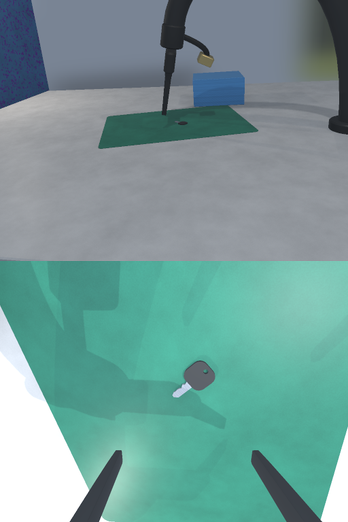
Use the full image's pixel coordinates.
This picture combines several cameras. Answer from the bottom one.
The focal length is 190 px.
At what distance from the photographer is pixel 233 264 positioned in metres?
0.128

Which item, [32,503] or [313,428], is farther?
[32,503]

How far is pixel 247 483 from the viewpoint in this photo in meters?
0.214

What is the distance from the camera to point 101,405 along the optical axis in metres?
0.193

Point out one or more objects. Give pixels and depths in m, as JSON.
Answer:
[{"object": "key", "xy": [195, 378], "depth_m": 0.164}]

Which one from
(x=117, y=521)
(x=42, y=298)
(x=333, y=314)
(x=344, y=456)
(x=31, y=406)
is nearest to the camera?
(x=333, y=314)

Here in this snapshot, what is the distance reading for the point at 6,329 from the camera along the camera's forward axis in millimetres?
171

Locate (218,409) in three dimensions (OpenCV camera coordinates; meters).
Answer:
(0.040, 0.016, 0.177)

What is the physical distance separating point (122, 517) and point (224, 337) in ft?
0.908

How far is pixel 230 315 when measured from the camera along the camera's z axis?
5.58 inches

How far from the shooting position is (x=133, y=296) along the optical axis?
0.145 m

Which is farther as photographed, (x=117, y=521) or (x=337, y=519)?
(x=117, y=521)

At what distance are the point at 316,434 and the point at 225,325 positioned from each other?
0.130 meters

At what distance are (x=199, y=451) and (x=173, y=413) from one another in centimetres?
5.3

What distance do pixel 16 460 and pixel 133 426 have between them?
178 millimetres

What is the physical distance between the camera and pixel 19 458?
9.81 inches

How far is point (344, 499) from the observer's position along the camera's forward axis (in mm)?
206

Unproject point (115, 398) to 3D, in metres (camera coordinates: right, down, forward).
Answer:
(-0.057, 0.007, 0.187)
